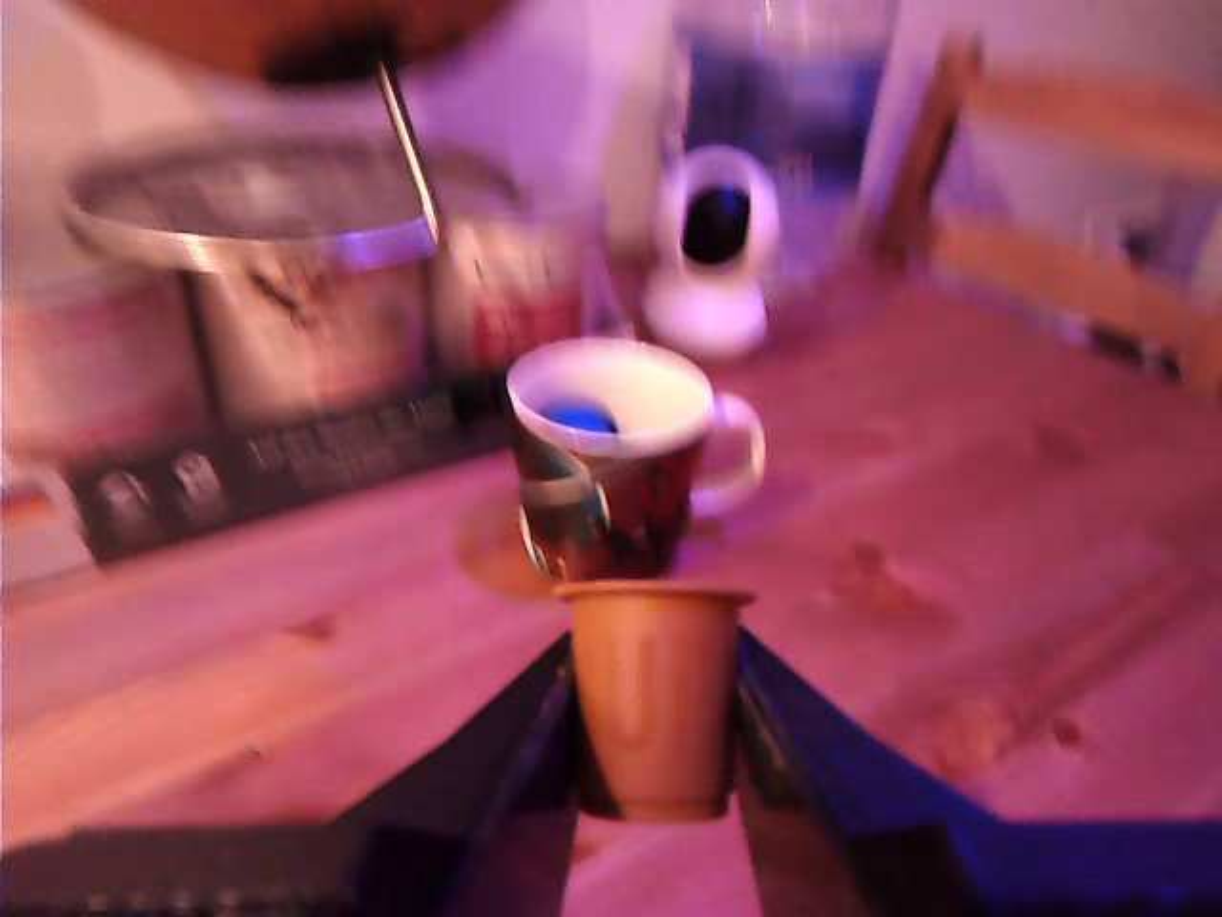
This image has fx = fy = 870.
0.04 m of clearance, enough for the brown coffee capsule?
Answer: Yes.
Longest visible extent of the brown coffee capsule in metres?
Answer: 0.028 m.
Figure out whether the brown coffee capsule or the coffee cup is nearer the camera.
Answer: The brown coffee capsule.
